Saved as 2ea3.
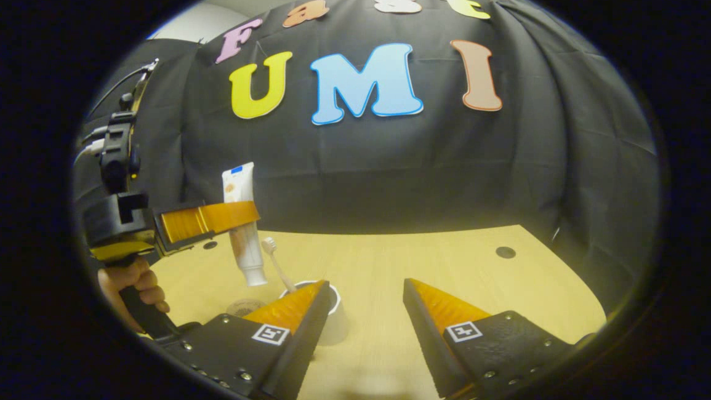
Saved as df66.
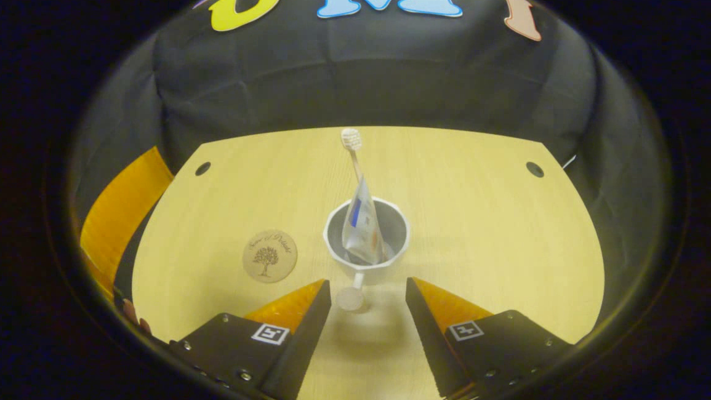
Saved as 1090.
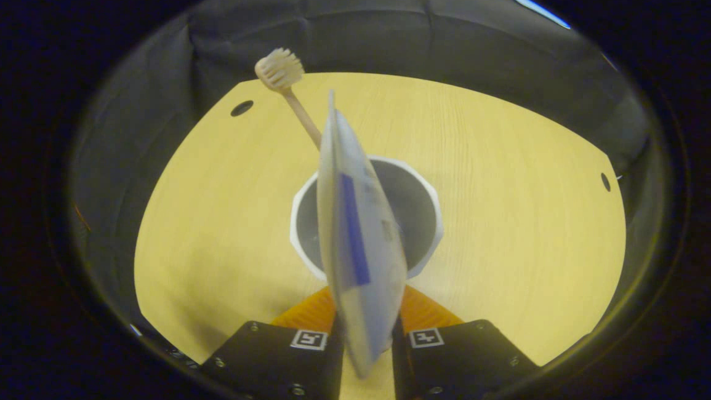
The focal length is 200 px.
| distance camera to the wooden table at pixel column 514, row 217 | 0.179 m |
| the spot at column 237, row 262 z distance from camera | 0.191 m |
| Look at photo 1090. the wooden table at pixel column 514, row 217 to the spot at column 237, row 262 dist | 0.334 m |
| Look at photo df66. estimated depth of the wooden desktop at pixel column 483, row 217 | 0.256 m |
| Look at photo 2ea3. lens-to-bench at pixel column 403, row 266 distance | 0.361 m |
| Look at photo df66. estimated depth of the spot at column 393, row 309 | 0.194 m |
